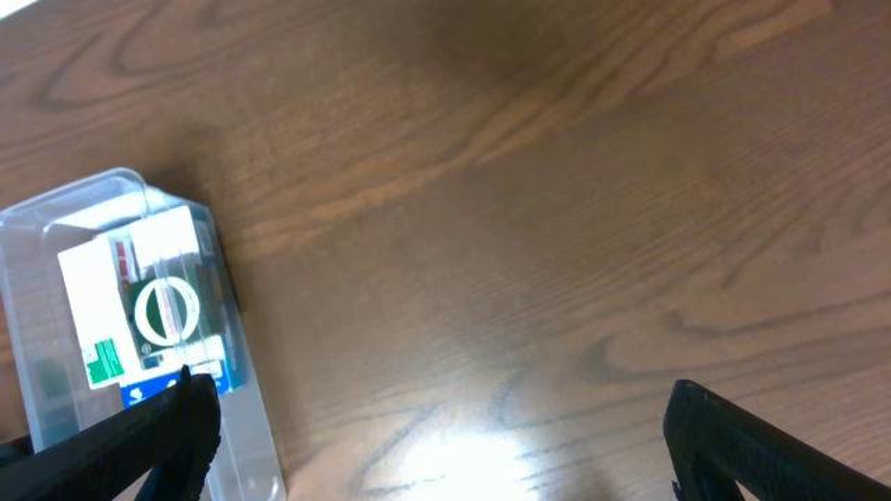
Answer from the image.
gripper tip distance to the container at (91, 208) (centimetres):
41.1
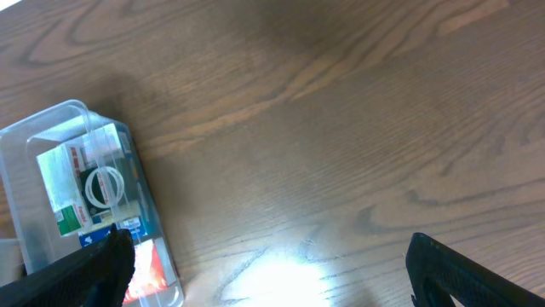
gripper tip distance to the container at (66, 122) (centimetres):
39.7
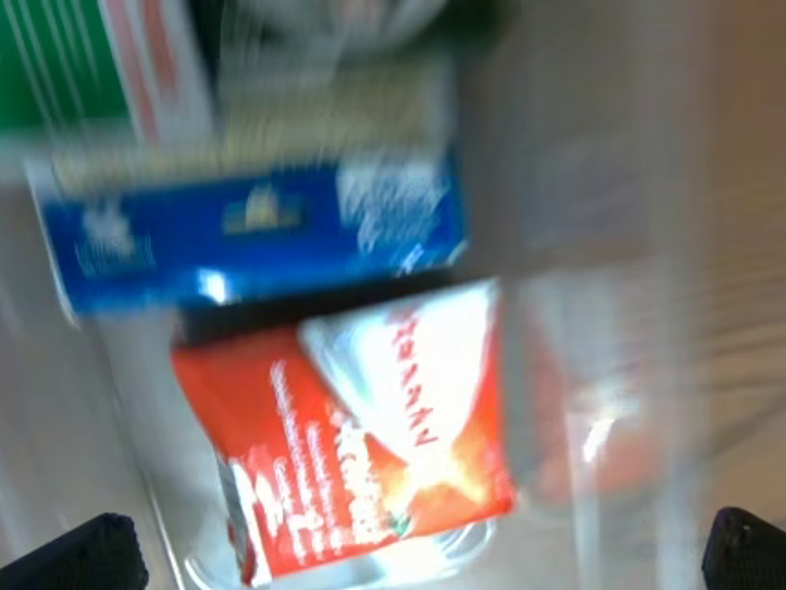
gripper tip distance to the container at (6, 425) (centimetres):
14.5
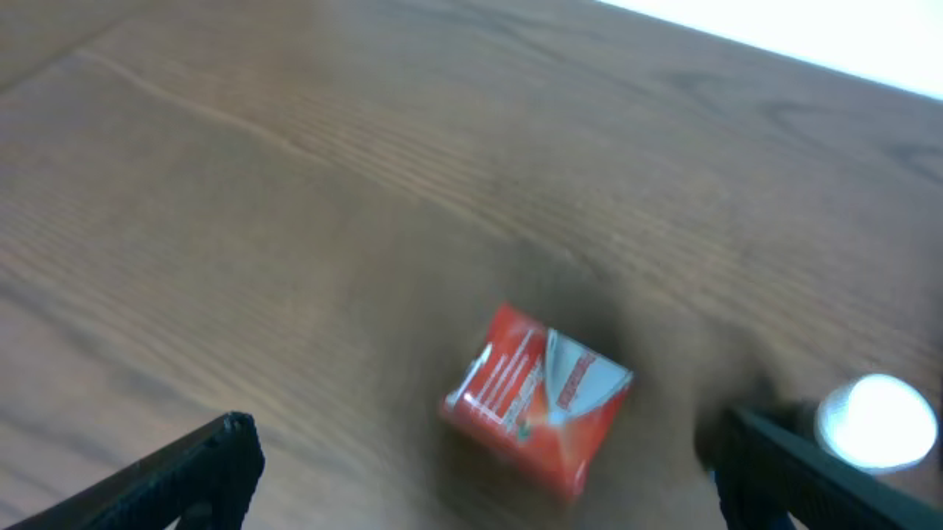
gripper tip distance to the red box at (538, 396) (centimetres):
16.2
